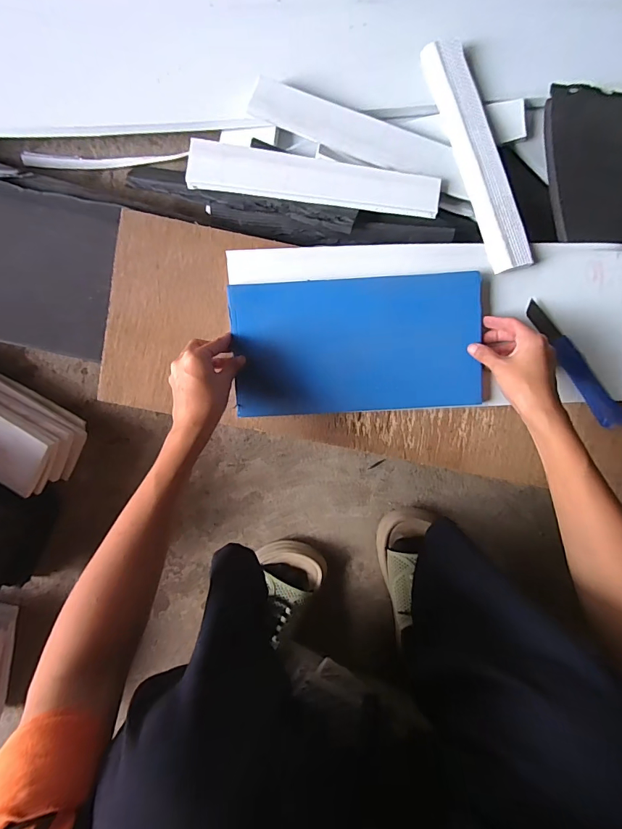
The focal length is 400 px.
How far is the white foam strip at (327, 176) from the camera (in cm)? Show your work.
Edges: (187, 163), (439, 195)
True span: about 28.9 cm
Span in pixels = sqrt((439 - 187)^2 + (195 - 163)^2) = 254 px
Depth = focal length * true span / span in pixels = 400 * 28.9 / 254 = 45.5 cm
